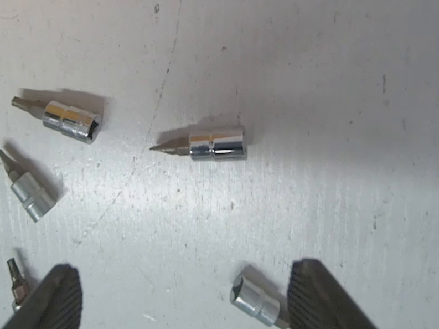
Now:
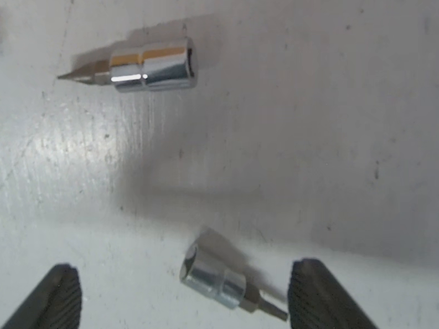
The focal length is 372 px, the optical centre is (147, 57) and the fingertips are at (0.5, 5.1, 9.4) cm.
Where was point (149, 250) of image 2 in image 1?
[205, 279]
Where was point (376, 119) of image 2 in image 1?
[372, 185]
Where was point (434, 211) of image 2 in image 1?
[417, 254]
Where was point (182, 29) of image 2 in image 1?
[236, 118]
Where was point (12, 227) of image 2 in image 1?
[99, 258]
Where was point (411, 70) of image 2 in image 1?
[395, 152]
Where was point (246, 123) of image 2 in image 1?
[280, 185]
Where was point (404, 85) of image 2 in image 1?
[391, 163]
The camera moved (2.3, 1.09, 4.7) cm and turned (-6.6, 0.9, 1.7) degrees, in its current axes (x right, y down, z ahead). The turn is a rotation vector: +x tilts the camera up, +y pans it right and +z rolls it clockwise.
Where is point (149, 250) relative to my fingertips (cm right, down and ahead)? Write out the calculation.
In image 1: (205, 279)
Lens distortion: small
With the camera's turn undone = (205, 279) rotated by (6.6, -0.9, -1.7) degrees = (201, 222)
Shift in x = 201 - 149 = 52 px
Pixels from centre = 201 - 147 = 54 px
Depth = (focal length * move right - pixels from centre * move ahead) / shift = (372 * 2.3 - 54 * 4.7) / 52 = (855.6 - 253.8) / 52 = 601.8 / 52 = 11.6 cm
Right of the camera ~ 0.1 cm
Down from the camera ~ 5.6 cm
Offset = (right, down, depth) - fingertips = (0.1, 5.6, 11.6) - (0.5, 5.1, 9.4) = (-0.4, 0.5, 2.2) cm
Would the fingertips close on that exact spot? no
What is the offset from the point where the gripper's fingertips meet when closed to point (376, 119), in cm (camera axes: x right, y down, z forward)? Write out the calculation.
In image 1: (372, 185)
Lens distortion: small
With the camera's turn undone = (372, 185) rotated by (6.6, -0.9, -1.7) degrees = (360, 131)
Shift in x = 360 - 376 = -16 px
Pixels from centre = 360 - 147 = 213 px
Depth = (focal length * move right - pixels from centre * move ahead) / shift = (372 * 2.3 - 213 * 4.7) / (-16) = (855.6 - 1001.1) / (-16) = -145.5 / (-16) = 9.1 cm
Right of the camera = (x - centre x) * depth / focal length = (376 - 147) * 9.1 / 372 = 5.6 cm
Down from the camera = (y - centre y) * depth / focal length = (119 - 57) * 9.1 / 372 = 1.5 cm
Offset = (right, down, depth) - fingertips = (5.6, 1.5, 9.1) - (0.5, 5.1, 9.4) = (5.1, -3.6, -0.3) cm
Would the fingertips close on that exact spot? no
